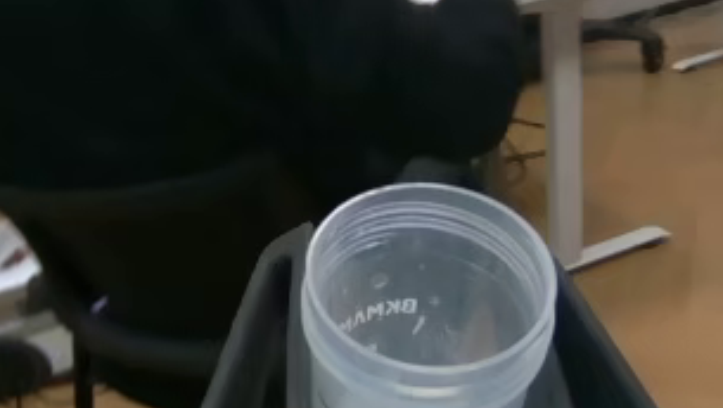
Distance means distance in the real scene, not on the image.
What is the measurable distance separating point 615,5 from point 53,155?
3257mm

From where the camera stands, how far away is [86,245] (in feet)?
2.894

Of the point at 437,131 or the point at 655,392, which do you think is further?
the point at 655,392

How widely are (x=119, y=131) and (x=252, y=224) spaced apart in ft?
0.508

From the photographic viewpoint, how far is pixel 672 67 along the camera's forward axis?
302.6cm

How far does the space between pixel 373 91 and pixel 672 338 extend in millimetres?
1134

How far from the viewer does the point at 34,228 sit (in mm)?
918

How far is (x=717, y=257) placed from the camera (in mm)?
1830

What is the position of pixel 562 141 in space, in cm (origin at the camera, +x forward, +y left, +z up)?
(169.7, -43.6, 13.2)

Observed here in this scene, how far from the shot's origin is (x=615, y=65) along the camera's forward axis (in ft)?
10.398

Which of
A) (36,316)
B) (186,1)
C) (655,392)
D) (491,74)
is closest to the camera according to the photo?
(186,1)

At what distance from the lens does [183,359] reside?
91.5 cm

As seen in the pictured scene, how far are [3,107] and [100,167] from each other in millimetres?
115

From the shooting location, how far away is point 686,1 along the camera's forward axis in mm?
3696

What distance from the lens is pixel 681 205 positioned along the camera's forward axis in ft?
6.832

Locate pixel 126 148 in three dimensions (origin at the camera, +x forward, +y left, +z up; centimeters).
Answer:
(71.9, 21.9, 5.1)

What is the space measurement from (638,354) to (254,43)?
3.868ft

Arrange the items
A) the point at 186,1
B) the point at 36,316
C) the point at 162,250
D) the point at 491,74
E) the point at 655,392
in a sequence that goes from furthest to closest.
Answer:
1. the point at 36,316
2. the point at 655,392
3. the point at 162,250
4. the point at 491,74
5. the point at 186,1

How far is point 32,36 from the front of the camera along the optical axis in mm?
707

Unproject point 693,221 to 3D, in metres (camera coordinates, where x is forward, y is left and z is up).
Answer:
(1.996, -0.854, -0.049)

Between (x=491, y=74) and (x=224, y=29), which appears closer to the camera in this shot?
(x=224, y=29)

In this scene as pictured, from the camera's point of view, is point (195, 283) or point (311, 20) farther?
point (195, 283)

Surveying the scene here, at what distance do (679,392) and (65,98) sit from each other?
3.997ft
